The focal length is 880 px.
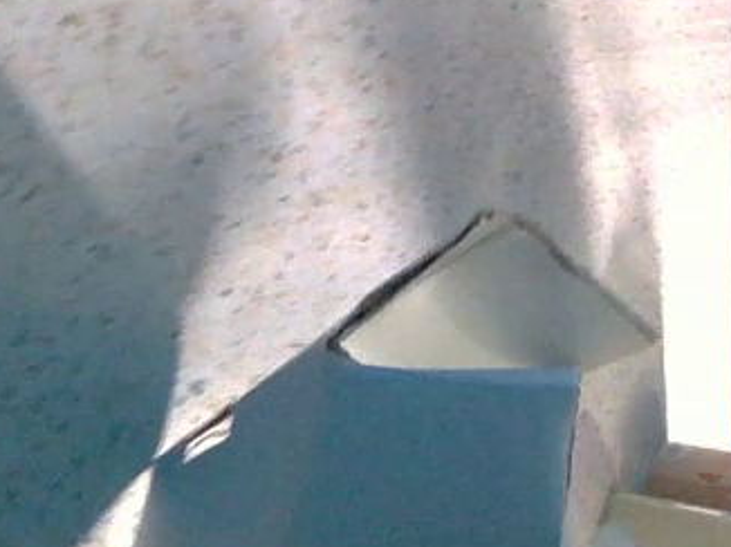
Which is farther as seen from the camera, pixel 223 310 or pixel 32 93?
pixel 223 310

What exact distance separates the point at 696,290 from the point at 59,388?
502mm

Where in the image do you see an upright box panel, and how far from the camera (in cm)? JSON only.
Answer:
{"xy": [429, 474], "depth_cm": 8.1}

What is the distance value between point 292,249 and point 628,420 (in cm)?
31.0

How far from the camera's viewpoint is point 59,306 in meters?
0.19

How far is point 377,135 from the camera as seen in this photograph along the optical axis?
28.3cm

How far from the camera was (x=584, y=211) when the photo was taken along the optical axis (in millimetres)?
426

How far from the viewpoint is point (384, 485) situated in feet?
0.26

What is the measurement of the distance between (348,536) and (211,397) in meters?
0.15

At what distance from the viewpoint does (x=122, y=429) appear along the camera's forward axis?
0.678 feet

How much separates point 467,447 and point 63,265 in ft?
0.44

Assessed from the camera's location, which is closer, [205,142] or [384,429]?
[384,429]

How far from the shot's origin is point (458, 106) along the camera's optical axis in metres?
0.32

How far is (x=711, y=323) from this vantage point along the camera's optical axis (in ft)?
2.08

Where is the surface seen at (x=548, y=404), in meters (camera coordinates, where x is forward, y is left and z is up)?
(0.083, -0.017, -0.013)

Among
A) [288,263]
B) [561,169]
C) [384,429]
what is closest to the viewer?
[384,429]

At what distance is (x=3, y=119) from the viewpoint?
178mm

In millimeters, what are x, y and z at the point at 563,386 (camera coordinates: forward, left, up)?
(83, -19, -11)
